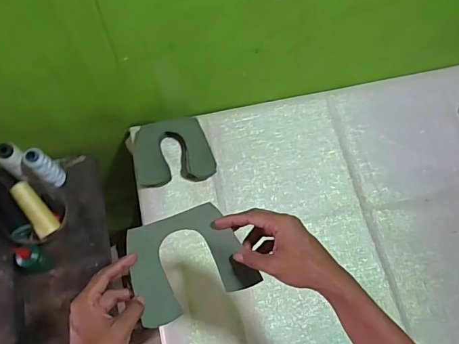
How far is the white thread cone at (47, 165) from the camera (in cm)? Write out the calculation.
Edges: (23, 153), (65, 182)
Actual size ≈ 10.1 cm
Apparent size = √((65 - 23)² + (182 - 153)²) = 51 px
Focal length ≈ 410 px
Depth = focal length × actual size / apparent size = 410 × 10.1 / 51 = 81.2 cm
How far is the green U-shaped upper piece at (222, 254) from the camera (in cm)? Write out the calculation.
Edges: (130, 285), (237, 237)
Actual size ≈ 14.8 cm
Apparent size = √((237 - 130)² + (285 - 237)²) = 117 px
Depth = focal length × actual size / apparent size = 410 × 14.8 / 117 = 51.9 cm
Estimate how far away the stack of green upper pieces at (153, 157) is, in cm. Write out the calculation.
Edges: (132, 160), (210, 146)
Actual size ≈ 16.0 cm
Apparent size = √((210 - 132)² + (160 - 146)²) = 79 px
Depth = focal length × actual size / apparent size = 410 × 16.0 / 79 = 83.0 cm
